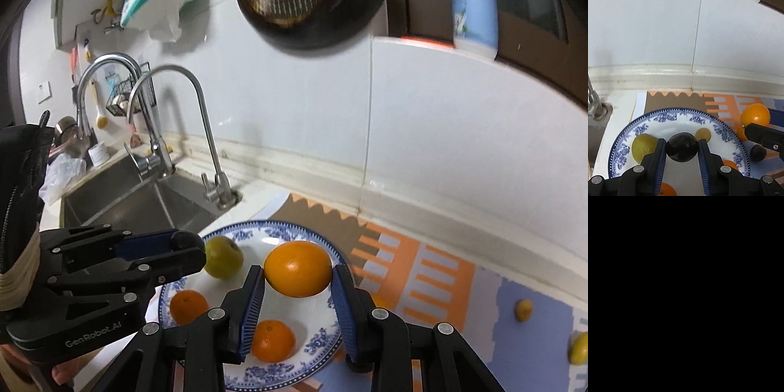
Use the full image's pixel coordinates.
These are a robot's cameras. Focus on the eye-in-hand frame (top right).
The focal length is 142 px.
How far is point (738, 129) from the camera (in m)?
0.243
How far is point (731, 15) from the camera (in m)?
0.247
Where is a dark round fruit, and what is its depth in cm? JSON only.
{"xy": [682, 152], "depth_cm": 10.8}
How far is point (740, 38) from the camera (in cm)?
28.5
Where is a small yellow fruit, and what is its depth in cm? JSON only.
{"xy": [703, 134], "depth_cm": 22.6}
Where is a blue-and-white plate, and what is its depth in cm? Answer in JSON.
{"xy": [619, 151], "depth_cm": 19.9}
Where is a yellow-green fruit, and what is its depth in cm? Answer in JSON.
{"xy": [643, 147], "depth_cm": 17.4}
